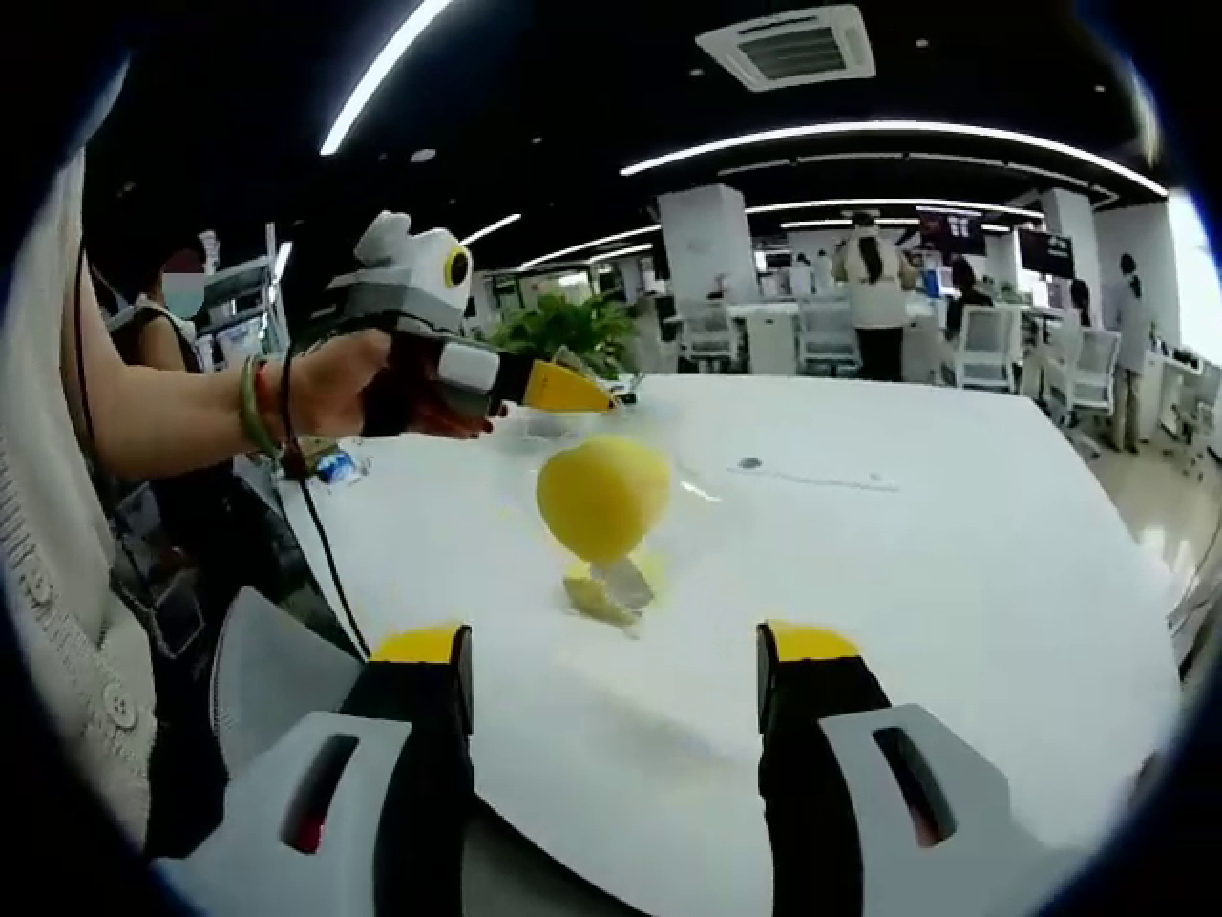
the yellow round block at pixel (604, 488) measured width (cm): 7.1
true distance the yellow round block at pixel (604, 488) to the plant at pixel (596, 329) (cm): 68.9
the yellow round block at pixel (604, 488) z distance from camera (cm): 23.1
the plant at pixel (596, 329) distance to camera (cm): 85.5
